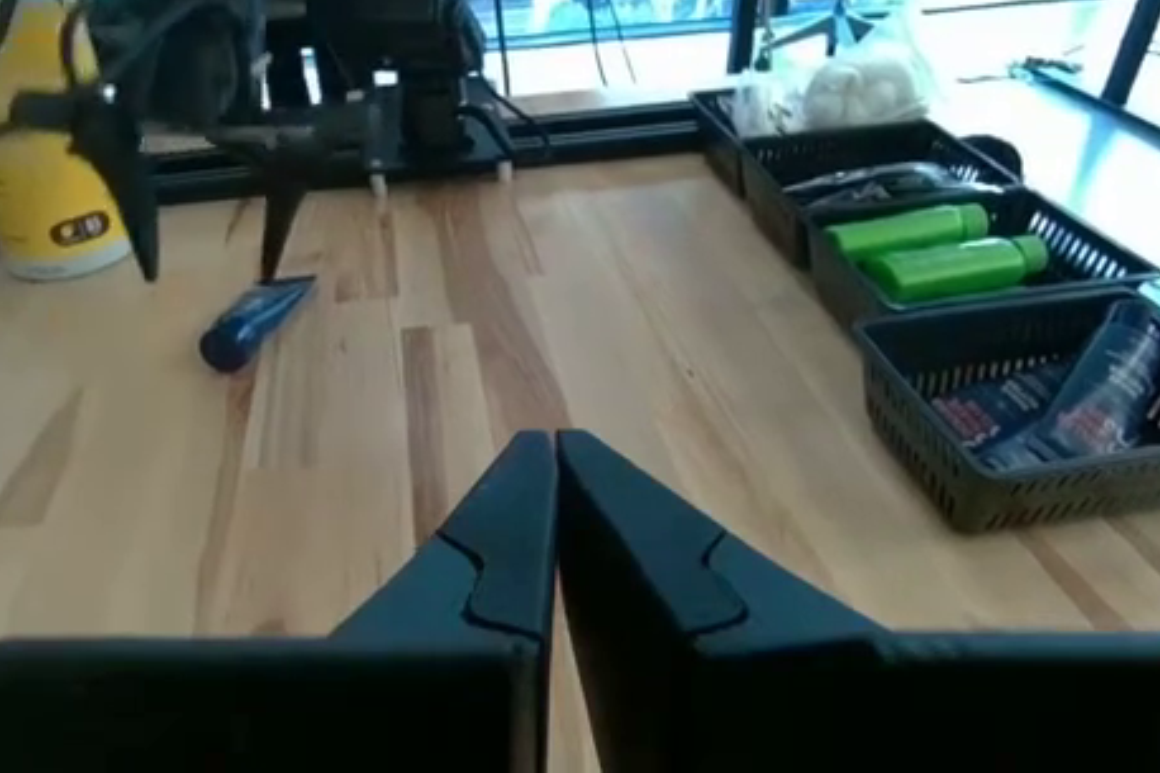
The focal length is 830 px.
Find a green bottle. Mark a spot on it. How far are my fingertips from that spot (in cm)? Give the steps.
Where the fingertips would meet: at (565, 456), depth ~ 10.9 cm
Green bottle: at (989, 264), depth ~ 46.0 cm
Forward = object depth - fingertip depth = 46.0 - 10.9 = 35.1 cm
Right of the fingertips ~ 27.2 cm
Down from the fingertips ~ -4.8 cm
Total distance = sqrt(forward**2 + right**2 + down**2) = sqrt(35.1**2 + 27.2**2 + (-4.8)**2) = 44.7 cm
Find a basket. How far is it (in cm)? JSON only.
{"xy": [1090, 262], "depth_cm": 46.4}
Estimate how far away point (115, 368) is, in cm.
50.4
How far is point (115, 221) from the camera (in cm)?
59.9
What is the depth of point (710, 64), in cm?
337.4
